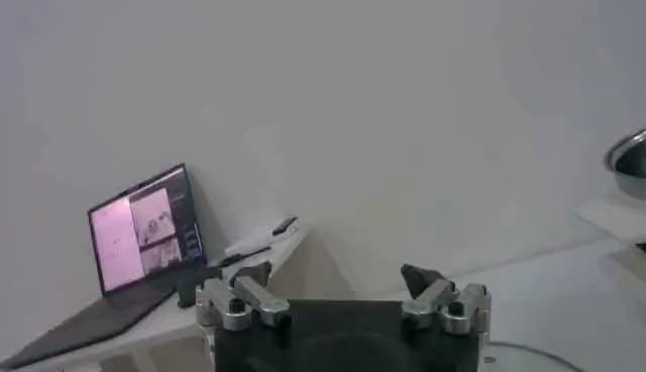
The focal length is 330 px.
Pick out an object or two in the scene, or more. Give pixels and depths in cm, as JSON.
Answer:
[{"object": "laptop", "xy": [141, 238], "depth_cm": 83.5}]

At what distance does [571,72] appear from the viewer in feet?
1.733

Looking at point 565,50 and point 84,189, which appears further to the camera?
point 84,189

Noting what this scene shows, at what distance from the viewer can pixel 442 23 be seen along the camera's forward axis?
570 millimetres

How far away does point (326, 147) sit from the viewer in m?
0.681

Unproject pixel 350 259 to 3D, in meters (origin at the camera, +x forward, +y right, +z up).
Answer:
(0.720, 0.058, -0.149)

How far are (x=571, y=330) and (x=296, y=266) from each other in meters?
0.509

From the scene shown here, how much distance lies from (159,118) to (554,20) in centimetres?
81.2

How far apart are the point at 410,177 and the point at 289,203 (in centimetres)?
26.5

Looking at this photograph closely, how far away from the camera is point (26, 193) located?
3.304 feet

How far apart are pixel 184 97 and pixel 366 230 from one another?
51.2cm

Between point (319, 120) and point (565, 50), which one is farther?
point (319, 120)

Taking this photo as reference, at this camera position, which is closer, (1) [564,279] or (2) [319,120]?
(1) [564,279]

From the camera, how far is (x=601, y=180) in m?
0.552

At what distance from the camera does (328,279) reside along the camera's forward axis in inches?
29.40

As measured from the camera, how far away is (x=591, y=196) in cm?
56.1

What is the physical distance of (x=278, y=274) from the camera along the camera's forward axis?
78.2cm

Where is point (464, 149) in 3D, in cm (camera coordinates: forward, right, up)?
(60.3, 25.6, 7.5)
